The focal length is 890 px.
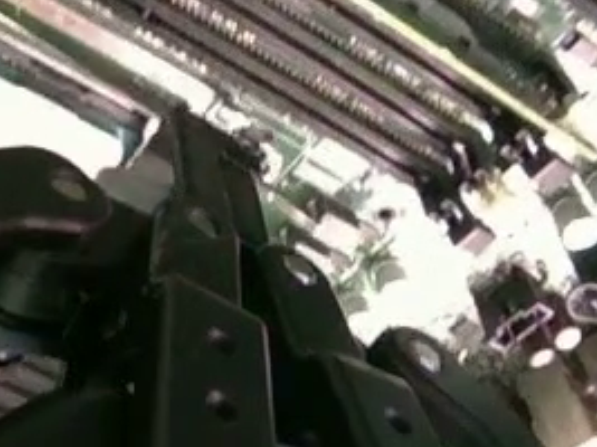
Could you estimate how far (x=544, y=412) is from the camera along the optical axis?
0.232 meters

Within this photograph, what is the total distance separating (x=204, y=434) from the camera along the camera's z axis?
0.078 m

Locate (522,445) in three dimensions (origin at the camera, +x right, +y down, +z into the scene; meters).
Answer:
(0.026, 0.027, 0.113)

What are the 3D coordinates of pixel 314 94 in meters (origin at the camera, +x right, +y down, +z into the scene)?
(0.003, -0.026, 0.179)

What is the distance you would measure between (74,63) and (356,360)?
0.301 feet

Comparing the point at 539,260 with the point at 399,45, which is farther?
the point at 539,260

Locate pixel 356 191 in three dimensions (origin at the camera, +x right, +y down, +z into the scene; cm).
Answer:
(1.2, -0.7, 20.1)

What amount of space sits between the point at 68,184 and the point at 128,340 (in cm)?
2.4

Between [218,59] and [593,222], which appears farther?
[593,222]

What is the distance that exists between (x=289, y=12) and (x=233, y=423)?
0.344ft

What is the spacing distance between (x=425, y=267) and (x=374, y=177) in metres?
0.030

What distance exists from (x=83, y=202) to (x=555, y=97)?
0.099 m

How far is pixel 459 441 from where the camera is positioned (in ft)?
0.363

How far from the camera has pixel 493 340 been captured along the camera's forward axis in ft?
0.717

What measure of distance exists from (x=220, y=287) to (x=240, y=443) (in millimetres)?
31

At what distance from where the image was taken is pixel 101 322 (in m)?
0.107

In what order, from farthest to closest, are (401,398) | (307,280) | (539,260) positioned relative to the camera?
1. (539,260)
2. (307,280)
3. (401,398)

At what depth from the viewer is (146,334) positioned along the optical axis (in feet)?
0.298

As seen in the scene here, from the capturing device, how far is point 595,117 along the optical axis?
0.195 metres

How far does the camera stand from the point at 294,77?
0.178 meters

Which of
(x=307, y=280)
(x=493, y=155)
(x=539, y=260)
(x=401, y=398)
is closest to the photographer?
(x=401, y=398)

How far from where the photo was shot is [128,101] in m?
0.172
